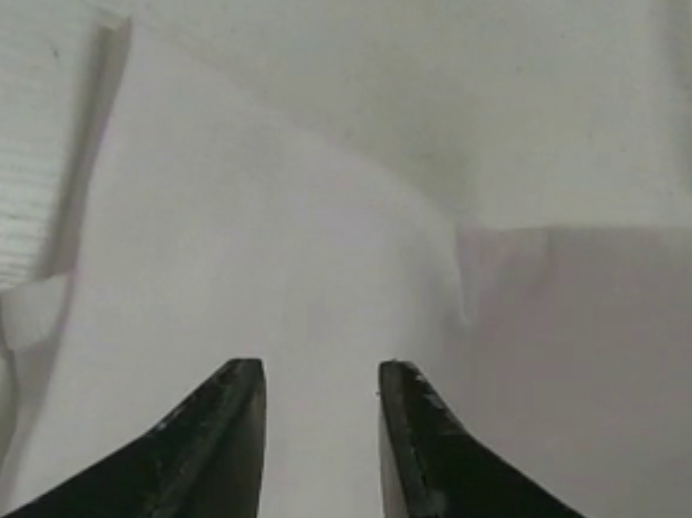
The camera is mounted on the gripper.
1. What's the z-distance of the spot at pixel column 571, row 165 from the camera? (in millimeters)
Maybe 486 millimeters.
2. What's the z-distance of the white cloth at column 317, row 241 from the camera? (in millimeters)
Maybe 330 millimeters.
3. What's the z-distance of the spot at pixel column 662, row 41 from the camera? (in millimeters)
Maybe 604 millimeters.
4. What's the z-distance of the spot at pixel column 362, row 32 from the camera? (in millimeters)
Maybe 367 millimeters.
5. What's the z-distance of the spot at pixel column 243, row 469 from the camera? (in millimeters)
Maybe 129 millimeters.
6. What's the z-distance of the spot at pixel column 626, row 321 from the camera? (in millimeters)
Maybe 320 millimeters.
